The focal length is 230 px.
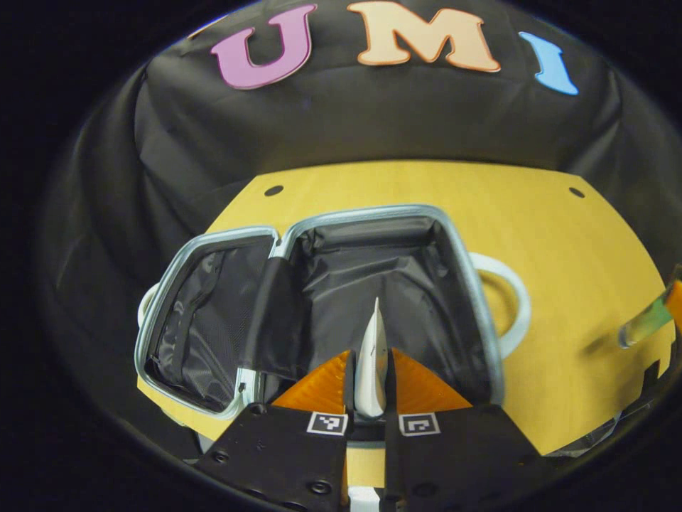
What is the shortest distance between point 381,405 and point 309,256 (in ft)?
0.935

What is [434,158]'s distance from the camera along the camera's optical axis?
54.9cm

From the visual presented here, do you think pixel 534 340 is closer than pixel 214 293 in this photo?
Yes

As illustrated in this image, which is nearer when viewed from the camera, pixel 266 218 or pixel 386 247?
pixel 386 247

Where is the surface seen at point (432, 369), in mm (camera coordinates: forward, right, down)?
(202, 94, 139)

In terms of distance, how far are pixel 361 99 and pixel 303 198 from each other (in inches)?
12.57

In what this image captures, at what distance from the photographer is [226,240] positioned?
1.176 ft

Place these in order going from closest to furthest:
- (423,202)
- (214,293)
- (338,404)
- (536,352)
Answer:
(338,404), (536,352), (214,293), (423,202)

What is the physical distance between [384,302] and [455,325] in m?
0.095

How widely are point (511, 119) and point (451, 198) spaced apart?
1.170 feet

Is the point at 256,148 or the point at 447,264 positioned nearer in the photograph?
the point at 447,264

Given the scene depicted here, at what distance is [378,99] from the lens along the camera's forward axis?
1.405 feet

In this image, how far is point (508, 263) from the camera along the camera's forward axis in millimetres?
283

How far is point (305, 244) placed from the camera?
1.108 ft

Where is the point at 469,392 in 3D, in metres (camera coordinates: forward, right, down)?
(0.150, 0.114, 0.146)

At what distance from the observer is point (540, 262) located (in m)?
0.265

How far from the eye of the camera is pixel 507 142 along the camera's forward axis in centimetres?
43.7

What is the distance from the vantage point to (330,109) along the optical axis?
470 mm

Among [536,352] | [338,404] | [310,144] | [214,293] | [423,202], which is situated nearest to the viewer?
[338,404]

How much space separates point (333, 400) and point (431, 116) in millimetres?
637

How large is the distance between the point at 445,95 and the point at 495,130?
0.181 meters

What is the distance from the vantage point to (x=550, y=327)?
191mm

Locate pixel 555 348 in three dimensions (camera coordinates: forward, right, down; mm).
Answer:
(169, 268, 138)
